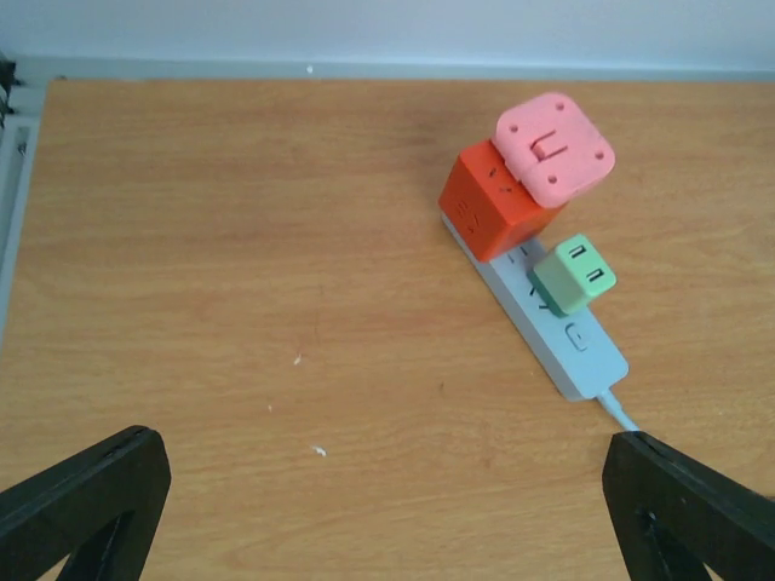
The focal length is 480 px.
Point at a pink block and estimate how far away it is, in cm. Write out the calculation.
Location: (550, 144)
Edge pixels: (517, 105), (585, 190)
Size in pixels = √((585 − 517)² + (190 − 105)²) = 109 px
Physical size ≈ 6.7 cm
Depth = focal length × physical size / size in pixels = 480 × 6.7 / 109 = 29.5 cm
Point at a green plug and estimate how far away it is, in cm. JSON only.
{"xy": [572, 275], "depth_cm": 29.0}
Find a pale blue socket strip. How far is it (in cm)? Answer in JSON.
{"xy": [572, 345], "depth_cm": 32.1}
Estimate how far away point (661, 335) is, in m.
0.36
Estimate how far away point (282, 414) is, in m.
0.31
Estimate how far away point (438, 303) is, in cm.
35.0
